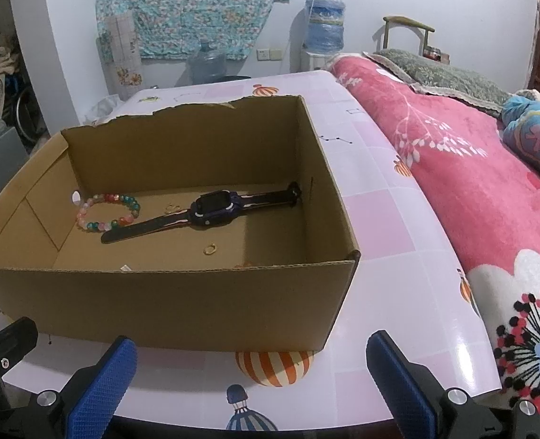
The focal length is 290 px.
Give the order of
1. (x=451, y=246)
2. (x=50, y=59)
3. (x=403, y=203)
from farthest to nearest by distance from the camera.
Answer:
(x=50, y=59) → (x=403, y=203) → (x=451, y=246)

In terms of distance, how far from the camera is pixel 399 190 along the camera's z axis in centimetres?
33.3

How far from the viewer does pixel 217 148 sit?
0.33m

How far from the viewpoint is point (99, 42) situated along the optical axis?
5.133ft

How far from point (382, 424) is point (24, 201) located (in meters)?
0.39

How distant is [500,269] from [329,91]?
1.726 ft

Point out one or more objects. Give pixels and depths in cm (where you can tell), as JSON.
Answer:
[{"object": "open cardboard box", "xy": [158, 305], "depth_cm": 15.2}, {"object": "dark wristwatch", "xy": [201, 215], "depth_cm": 30.0}, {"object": "small gold ring", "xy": [211, 249]}, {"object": "pink floral blanket", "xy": [513, 238]}, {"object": "multicoloured bead bracelet", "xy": [108, 212]}]

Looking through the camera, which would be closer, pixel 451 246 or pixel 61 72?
pixel 451 246

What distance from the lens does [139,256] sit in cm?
28.1

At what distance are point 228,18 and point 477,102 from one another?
1.71 m

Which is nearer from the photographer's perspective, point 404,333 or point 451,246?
point 404,333

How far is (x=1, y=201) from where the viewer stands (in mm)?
194

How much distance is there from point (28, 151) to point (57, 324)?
2113 mm

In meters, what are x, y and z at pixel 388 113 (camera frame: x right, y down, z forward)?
(0.220, -0.202, 0.491)

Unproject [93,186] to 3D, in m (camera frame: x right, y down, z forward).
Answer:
(-0.239, -0.052, 0.346)

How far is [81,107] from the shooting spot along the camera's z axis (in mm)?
1502

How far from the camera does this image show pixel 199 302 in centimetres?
15.0

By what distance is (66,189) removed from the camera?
1.012 feet
